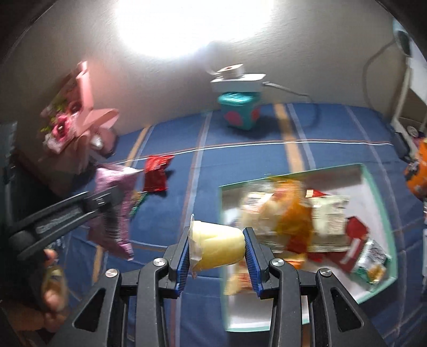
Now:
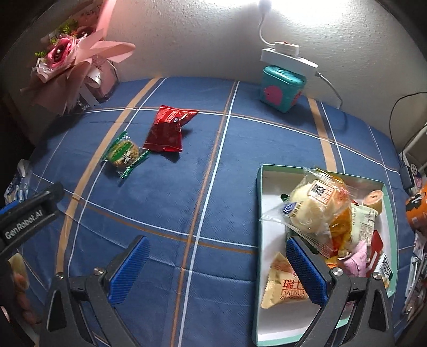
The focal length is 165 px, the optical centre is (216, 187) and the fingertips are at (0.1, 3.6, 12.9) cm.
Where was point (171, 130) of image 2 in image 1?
[158, 175]
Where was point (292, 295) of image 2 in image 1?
[247, 286]
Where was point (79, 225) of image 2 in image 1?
[108, 253]
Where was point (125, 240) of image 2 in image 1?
[143, 259]
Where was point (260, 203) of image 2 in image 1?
[220, 218]
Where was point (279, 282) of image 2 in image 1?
[237, 274]
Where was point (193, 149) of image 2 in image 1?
[176, 186]
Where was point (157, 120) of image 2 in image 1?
[147, 169]
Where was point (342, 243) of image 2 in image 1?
[308, 239]
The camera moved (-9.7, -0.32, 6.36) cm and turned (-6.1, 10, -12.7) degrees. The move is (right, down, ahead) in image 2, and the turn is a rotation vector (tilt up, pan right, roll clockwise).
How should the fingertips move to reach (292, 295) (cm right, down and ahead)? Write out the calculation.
Same point in image 1: (247, 286)
Lens distortion: too large to triangulate
Estimated depth ≈ 13.6 cm
Right of the camera ≈ 8.3 cm
Down from the camera ≈ 11.7 cm
Offset = (right, down, depth) − fingertips = (8.3, 11.7, 13.6) − (0.1, 3.6, 12.9) = (8.2, 8.1, 0.7) cm
Between the fingers? no
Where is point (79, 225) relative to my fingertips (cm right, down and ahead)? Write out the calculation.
Same point in image 1: (108, 253)
Lens distortion: too large to triangulate
Estimated depth ≈ 19.7 cm
Right of the camera ≈ -22.5 cm
Down from the camera ≈ 6.2 cm
Offset = (right, down, depth) − fingertips = (-22.5, 6.2, 19.7) − (0.1, 3.6, 12.9) = (-22.6, 2.6, 6.8) cm
Between the fingers? no
